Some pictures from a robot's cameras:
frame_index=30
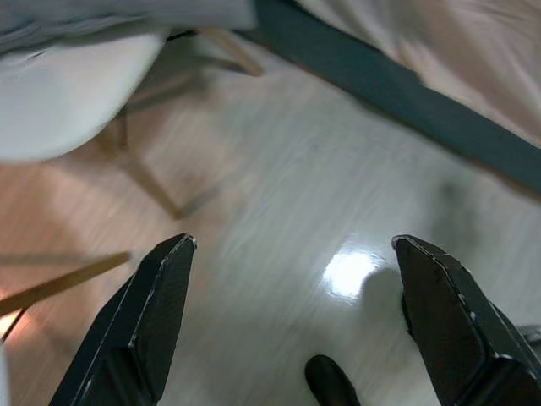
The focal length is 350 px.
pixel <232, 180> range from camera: 0.78 m
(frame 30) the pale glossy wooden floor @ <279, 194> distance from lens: 0.76 m
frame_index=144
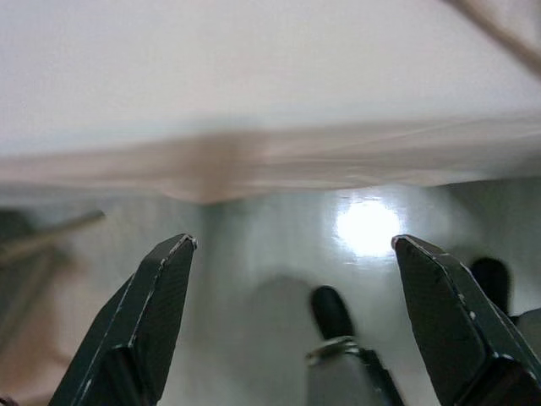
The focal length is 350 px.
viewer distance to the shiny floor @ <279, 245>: 0.68 m
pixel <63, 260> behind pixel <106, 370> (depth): 0.80 m
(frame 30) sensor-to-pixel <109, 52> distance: 0.37 m
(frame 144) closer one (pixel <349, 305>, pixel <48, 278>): Pixel <349, 305>
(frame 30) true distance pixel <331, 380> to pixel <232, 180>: 0.46 m
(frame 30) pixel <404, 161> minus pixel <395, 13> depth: 0.31 m
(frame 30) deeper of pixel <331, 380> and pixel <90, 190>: Pixel <90, 190>
